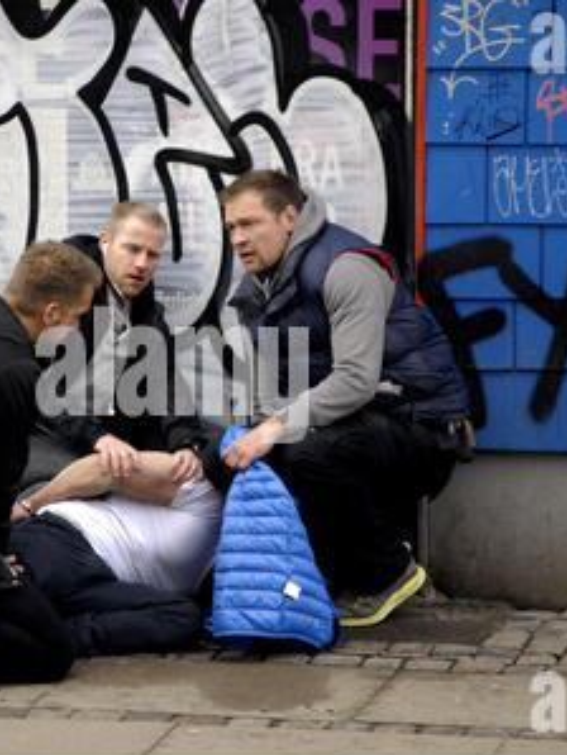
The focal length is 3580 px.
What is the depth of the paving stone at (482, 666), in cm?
1183.6
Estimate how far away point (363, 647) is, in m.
12.320
